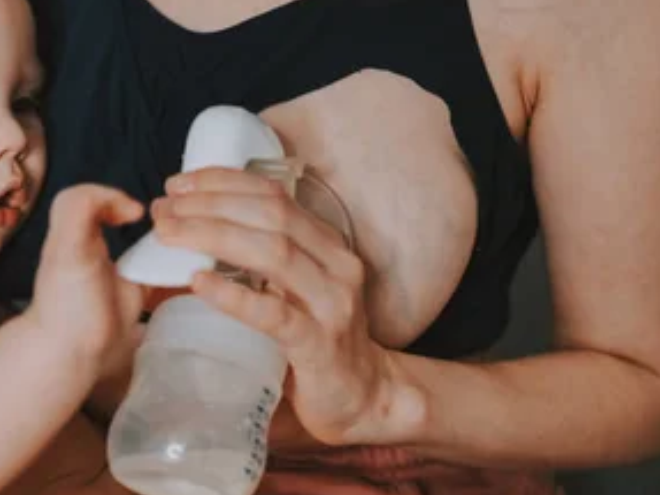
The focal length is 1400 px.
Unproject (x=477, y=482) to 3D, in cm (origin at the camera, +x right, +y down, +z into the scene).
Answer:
(9, 14, 87)

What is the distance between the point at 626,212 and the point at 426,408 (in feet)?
0.52

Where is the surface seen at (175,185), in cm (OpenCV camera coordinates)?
(-6, -3, 59)

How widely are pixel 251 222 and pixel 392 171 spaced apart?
7.4 inches

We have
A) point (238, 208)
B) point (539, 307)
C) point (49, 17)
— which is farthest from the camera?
point (539, 307)

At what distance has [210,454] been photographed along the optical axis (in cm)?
61

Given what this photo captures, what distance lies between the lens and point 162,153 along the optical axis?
80 centimetres

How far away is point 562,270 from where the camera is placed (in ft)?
2.57

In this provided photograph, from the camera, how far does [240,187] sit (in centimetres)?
59

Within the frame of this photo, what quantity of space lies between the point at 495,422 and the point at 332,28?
0.23m

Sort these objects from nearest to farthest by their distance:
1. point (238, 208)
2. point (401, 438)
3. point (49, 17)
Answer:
point (238, 208) < point (401, 438) < point (49, 17)

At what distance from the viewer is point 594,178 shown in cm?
74

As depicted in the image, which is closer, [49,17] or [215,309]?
[215,309]

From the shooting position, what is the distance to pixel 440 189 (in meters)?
0.76

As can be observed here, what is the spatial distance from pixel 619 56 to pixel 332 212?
17 centimetres

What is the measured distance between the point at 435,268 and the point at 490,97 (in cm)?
10

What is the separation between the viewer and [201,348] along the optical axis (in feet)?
1.99

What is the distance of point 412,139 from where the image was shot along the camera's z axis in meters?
0.75

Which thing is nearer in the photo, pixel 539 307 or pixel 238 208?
pixel 238 208

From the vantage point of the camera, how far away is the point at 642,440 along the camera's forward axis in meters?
0.81

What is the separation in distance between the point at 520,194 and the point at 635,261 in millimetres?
71

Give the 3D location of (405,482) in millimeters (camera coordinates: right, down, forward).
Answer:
(44, 138, 836)
